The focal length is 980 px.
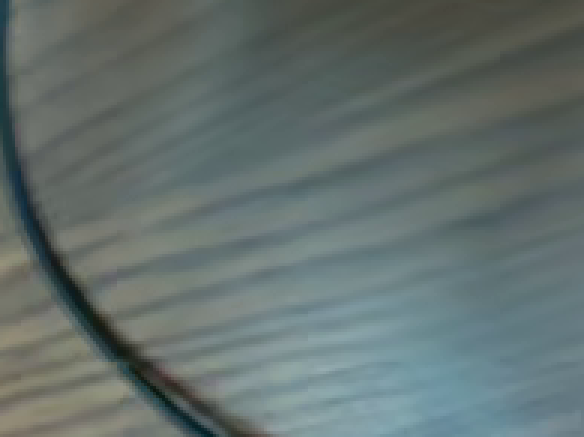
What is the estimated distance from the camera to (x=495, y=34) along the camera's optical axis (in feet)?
0.591

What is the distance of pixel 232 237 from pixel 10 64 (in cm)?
5.8

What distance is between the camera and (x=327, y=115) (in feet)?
0.620

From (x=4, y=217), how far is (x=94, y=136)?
29 millimetres

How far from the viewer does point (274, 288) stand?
207 mm

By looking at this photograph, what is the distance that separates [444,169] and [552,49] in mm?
29

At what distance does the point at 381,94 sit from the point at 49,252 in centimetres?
7.8

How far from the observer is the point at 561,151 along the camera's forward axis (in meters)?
0.189

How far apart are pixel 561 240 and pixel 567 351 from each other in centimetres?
2.5

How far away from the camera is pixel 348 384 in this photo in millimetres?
217

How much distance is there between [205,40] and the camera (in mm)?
184

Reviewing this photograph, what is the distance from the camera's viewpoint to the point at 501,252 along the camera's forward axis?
0.655 feet

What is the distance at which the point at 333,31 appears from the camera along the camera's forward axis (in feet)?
0.596

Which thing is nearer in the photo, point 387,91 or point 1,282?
point 387,91

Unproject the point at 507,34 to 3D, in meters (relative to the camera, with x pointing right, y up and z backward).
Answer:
(0.037, 0.033, -0.180)

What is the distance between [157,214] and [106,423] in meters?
0.057

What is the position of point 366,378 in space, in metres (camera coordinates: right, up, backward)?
(0.015, -0.033, -0.215)

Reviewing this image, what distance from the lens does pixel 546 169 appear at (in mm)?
191

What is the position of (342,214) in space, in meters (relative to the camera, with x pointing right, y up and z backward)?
(0.009, 0.001, -0.198)
